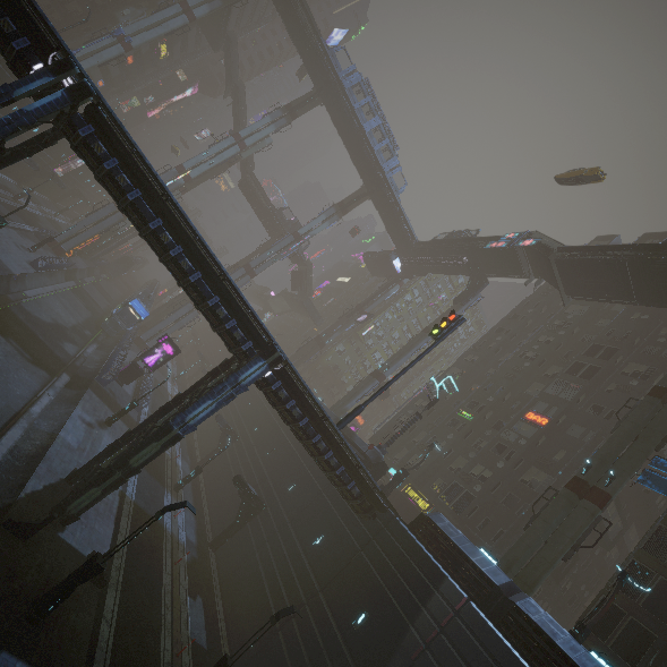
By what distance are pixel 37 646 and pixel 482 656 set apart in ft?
53.2

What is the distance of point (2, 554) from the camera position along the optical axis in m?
12.5

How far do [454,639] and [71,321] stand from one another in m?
41.0

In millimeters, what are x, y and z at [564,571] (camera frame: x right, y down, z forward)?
(18764, 19312, 30517)

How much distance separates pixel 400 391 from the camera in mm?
80381

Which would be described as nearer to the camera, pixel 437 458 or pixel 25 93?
pixel 25 93

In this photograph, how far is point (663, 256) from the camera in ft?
87.9

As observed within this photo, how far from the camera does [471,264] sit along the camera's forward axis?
48.0 meters

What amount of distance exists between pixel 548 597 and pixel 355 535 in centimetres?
2296

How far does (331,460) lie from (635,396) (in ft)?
98.2

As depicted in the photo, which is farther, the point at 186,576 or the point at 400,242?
the point at 400,242

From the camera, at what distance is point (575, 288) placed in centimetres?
3416

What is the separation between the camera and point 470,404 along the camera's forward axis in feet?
133

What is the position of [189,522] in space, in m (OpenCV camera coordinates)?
(-10.82, 14.16, 27.41)

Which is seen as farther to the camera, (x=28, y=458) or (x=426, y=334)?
(x=426, y=334)

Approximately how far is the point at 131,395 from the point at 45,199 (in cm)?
4970

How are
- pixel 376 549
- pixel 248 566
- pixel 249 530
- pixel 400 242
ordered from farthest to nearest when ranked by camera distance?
pixel 400 242 > pixel 249 530 > pixel 248 566 > pixel 376 549

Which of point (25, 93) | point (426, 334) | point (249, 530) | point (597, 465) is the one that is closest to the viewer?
point (25, 93)

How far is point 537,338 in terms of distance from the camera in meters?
43.5

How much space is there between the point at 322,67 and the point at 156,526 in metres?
54.1

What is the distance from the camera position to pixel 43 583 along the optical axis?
1322 centimetres

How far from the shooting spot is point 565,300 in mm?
35847

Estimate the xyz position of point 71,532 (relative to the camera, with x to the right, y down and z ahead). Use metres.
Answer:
(-11.59, 8.80, 16.07)
